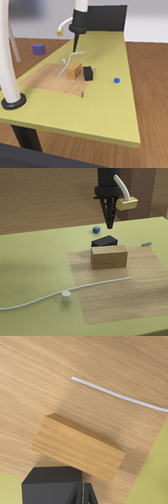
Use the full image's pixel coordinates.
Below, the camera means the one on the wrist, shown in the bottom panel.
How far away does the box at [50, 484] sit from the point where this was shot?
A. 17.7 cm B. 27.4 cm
A
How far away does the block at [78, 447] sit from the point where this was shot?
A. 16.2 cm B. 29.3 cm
A
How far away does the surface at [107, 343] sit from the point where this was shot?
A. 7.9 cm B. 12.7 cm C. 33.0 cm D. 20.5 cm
D
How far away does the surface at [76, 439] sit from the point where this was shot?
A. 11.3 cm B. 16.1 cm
B
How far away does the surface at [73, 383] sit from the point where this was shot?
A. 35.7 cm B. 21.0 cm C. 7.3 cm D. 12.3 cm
B
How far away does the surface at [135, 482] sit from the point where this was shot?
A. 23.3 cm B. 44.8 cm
A
